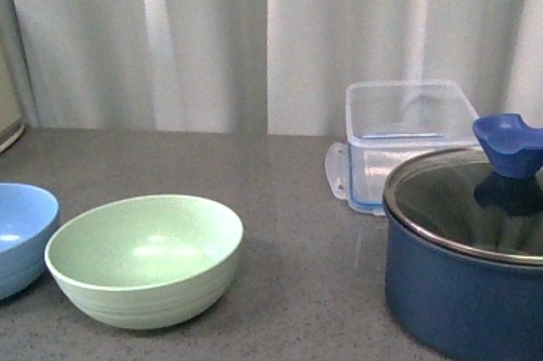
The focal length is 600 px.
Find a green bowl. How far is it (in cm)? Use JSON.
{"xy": [143, 263], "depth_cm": 47.2}
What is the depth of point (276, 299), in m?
0.454
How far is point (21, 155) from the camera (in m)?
0.711
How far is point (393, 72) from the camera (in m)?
0.739
